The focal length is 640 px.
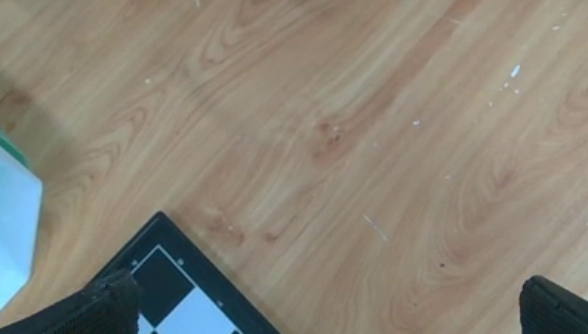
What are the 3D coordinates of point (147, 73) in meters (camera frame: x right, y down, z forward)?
(-0.099, -0.063, 0.446)

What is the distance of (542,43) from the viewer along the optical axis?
1.308ft

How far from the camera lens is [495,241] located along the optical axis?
37.3cm

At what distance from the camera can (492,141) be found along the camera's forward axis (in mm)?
389

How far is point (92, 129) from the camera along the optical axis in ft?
1.453

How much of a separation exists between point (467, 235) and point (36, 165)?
0.290 meters

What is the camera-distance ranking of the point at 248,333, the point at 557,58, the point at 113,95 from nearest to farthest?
the point at 248,333 < the point at 557,58 < the point at 113,95

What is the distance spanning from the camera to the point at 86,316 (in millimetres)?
120

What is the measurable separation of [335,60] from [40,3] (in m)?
0.221

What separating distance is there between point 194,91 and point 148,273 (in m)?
0.126

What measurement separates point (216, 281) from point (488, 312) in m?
0.161

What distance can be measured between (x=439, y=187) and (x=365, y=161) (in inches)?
1.93

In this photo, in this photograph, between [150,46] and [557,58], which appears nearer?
[557,58]

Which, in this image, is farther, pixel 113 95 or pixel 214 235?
pixel 113 95

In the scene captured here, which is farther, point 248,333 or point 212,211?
point 212,211

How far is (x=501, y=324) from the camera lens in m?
0.361

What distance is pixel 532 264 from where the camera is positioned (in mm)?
366

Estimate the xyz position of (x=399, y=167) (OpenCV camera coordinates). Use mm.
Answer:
(66, 0, 396)

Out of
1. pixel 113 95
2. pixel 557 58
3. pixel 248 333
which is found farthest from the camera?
pixel 113 95

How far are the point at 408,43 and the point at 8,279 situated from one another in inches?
11.90

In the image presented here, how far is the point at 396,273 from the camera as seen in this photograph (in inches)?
14.96

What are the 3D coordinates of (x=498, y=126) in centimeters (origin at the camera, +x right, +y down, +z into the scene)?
(12.7, -2.4, 39.1)

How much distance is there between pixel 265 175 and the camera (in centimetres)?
41.1
